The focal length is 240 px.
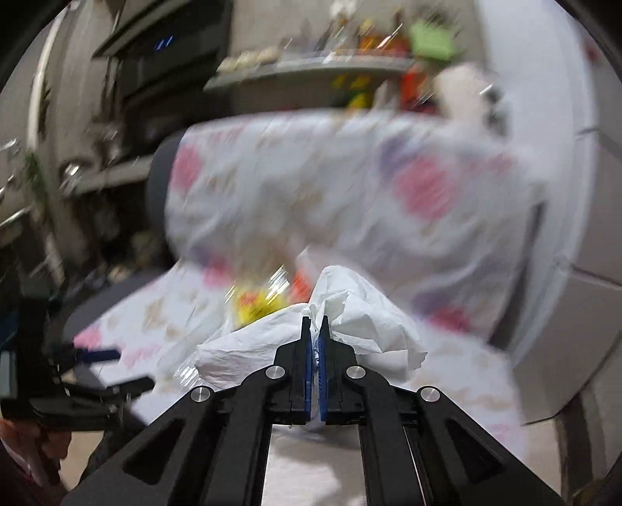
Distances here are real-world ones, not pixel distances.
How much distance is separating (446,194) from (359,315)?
326 millimetres

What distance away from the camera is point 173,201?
489 mm

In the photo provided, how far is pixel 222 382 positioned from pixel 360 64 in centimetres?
84.1

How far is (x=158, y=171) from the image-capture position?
49.6 centimetres

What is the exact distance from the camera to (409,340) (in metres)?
0.123

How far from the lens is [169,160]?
18.97 inches

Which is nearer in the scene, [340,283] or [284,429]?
[340,283]

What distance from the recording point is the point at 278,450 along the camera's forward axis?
0.648ft

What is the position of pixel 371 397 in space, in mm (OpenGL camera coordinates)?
(18, -40, -63)

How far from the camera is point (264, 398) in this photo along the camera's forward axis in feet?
0.206

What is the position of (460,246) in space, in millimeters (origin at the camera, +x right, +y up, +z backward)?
(244, 32, -345)

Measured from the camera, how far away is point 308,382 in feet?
0.245

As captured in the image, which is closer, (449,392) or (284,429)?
(284,429)

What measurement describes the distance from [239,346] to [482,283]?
1.328ft

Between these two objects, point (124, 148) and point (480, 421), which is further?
point (124, 148)

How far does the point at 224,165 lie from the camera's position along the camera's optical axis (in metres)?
0.434

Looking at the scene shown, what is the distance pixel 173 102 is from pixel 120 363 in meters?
1.156

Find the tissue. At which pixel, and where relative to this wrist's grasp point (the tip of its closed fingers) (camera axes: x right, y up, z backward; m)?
(350, 307), offset (0.018, 0.015, 0.007)
